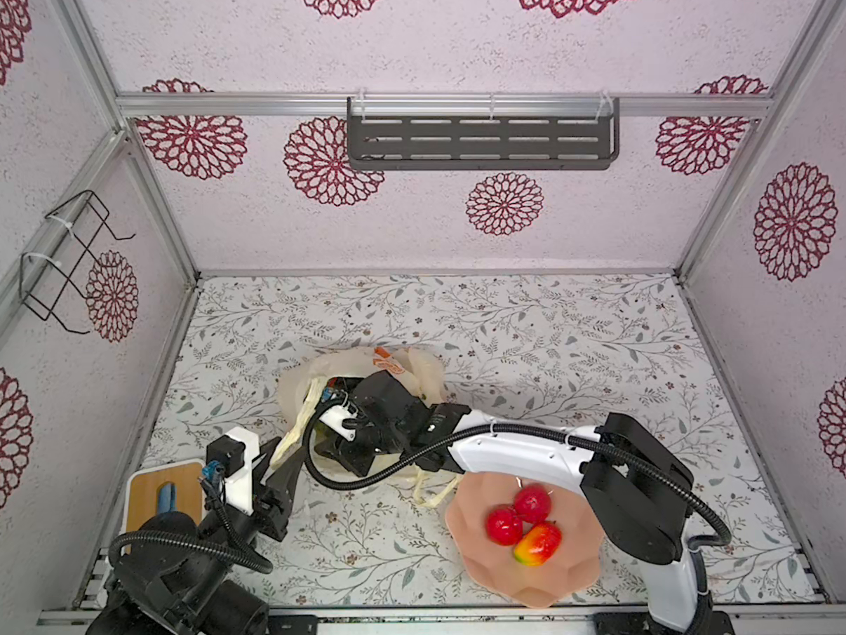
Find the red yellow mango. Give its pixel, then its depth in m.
(539, 543), 0.803 m
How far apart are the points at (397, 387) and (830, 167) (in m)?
0.802
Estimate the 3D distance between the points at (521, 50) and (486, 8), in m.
0.092
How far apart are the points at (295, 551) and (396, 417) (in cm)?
34.8
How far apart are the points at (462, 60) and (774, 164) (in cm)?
62.2
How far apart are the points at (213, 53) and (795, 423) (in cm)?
120.7
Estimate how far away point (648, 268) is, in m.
1.271
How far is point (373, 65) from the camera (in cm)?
90.6
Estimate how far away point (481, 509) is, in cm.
85.3
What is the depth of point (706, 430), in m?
0.986
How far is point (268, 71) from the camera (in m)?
0.911
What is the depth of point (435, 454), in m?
0.644
